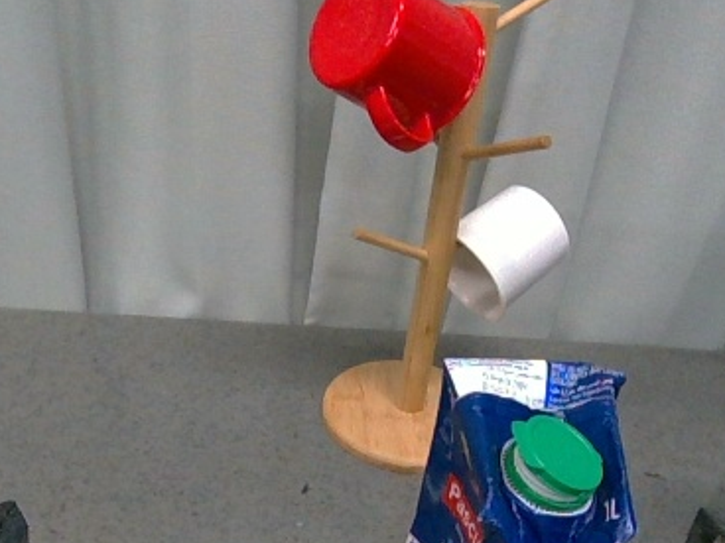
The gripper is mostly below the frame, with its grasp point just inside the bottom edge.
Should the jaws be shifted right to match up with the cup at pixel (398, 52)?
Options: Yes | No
Yes
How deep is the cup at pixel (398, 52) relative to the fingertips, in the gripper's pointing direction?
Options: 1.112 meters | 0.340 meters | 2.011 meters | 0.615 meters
0.340 meters
